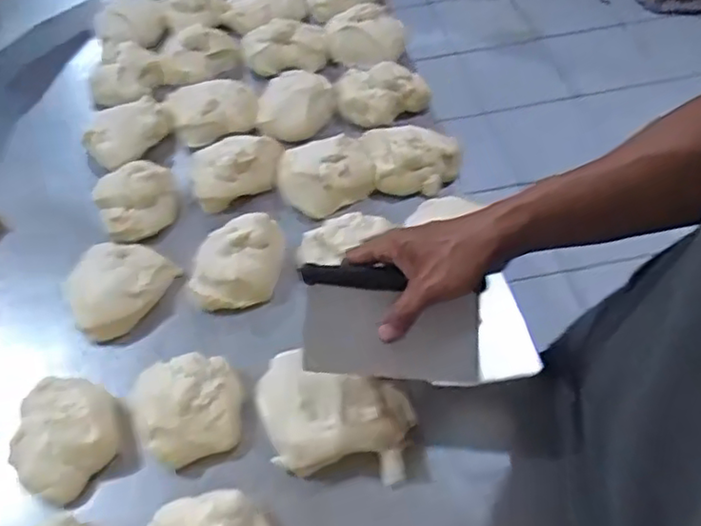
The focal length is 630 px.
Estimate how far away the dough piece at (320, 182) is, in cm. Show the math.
Edges: (281, 196), (367, 153)
Actual span ≈ 11.6 cm
Span in pixels = √((367 - 281)² + (196 - 153)²) = 96 px
Distance = focal length · actual span / span in pixels = 630 · 11.6 / 96 = 76.1 cm
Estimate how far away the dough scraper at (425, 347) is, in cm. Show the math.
Edges: (304, 319), (479, 326)
Actual span ≈ 15.4 cm
Span in pixels = √((479 - 304)² + (326 - 319)²) = 175 px
Distance = focal length · actual span / span in pixels = 630 · 15.4 / 175 = 55.4 cm
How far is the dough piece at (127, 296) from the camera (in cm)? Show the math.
Edges: (152, 248), (81, 332)
Actual span ≈ 12.2 cm
Span in pixels = √((152 - 81)² + (332 - 248)²) = 110 px
Distance = focal length · actual span / span in pixels = 630 · 12.2 / 110 = 69.9 cm
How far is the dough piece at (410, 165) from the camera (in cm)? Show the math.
Edges: (366, 151), (460, 151)
Actual span ≈ 11.5 cm
Span in pixels = 460 - 366 = 94 px
Distance = focal length · actual span / span in pixels = 630 · 11.5 / 94 = 77.1 cm
